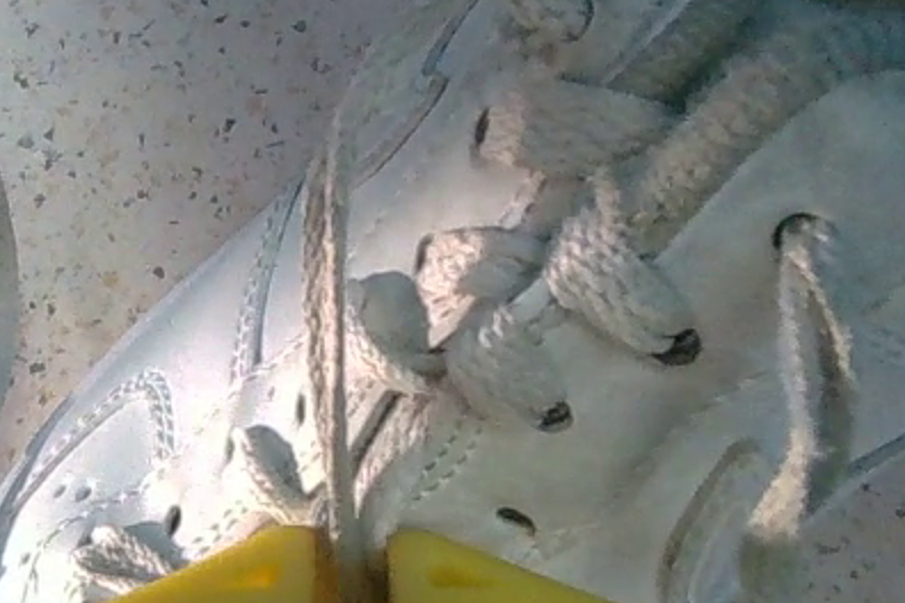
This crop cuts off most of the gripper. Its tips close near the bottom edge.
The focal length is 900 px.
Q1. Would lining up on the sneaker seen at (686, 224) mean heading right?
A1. Yes

